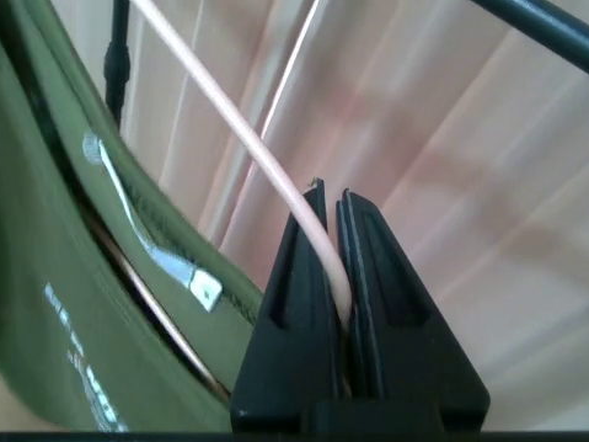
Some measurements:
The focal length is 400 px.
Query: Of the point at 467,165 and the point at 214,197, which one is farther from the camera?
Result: The point at 214,197.
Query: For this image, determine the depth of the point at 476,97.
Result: Approx. 54.8 centimeters.
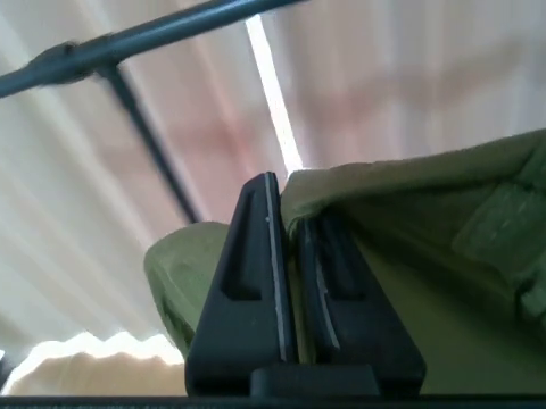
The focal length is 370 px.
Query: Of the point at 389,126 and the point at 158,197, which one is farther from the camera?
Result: The point at 158,197.
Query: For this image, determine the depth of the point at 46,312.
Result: Approx. 123.4 centimeters.
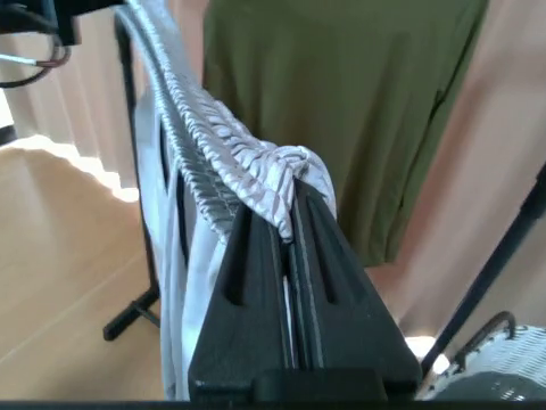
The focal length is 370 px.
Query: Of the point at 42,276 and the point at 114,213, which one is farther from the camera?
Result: The point at 114,213.
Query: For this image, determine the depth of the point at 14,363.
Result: Approx. 91.6 centimeters.
